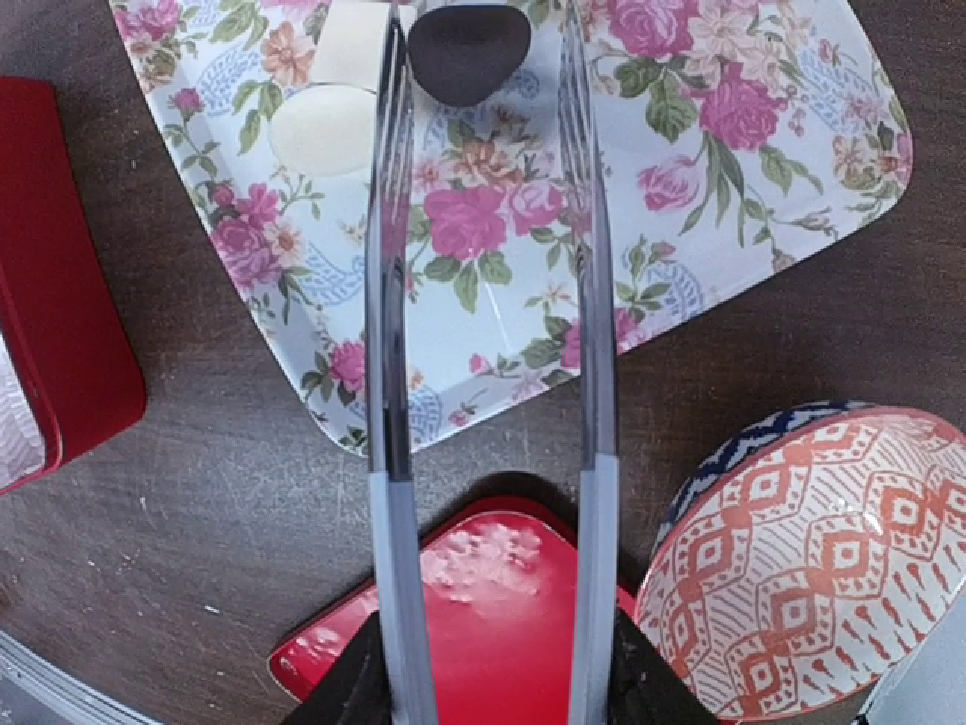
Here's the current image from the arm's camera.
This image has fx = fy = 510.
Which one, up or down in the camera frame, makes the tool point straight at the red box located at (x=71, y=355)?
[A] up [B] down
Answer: [A]
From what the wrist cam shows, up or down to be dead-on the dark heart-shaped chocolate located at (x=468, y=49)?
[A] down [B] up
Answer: [B]
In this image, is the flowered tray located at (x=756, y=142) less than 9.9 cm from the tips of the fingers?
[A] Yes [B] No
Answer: [B]
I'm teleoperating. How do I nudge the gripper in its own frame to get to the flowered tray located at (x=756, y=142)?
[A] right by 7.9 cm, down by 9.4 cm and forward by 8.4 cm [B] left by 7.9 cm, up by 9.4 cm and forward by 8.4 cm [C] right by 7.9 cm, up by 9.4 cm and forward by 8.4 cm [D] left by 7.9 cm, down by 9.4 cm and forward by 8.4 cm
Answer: [C]
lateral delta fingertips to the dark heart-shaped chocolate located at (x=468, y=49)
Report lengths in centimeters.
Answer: Left by 0.8 cm
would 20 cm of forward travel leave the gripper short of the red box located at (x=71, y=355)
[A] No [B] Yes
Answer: [A]
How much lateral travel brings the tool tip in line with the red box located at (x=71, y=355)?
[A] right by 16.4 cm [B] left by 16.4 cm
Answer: [B]
